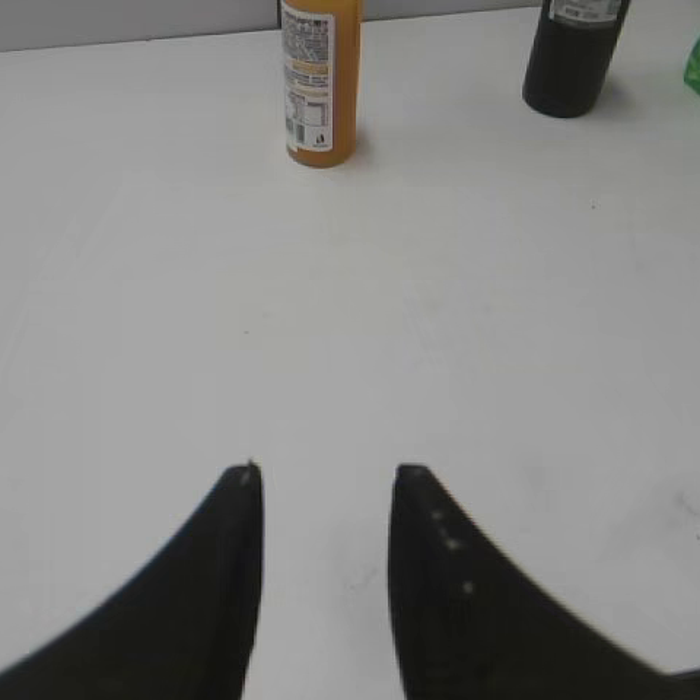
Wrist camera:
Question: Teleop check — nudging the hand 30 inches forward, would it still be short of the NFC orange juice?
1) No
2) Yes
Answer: 1) No

